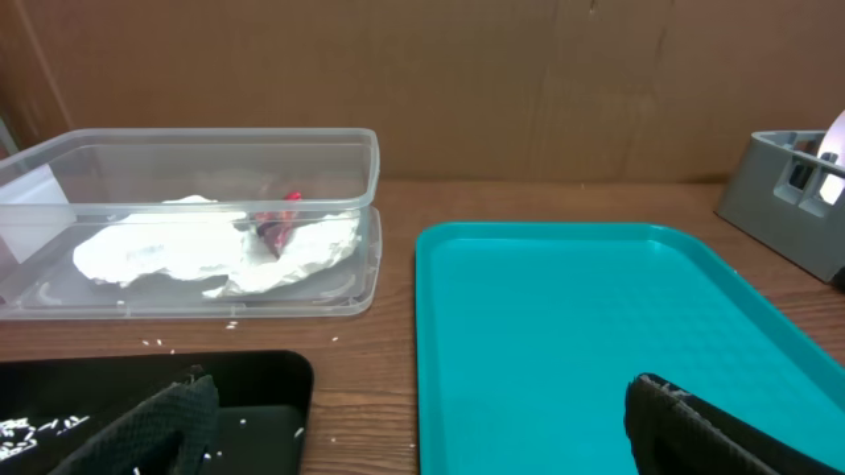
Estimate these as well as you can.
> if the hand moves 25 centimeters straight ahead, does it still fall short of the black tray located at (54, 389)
No.
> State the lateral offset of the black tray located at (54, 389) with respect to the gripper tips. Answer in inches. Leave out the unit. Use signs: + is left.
9.0
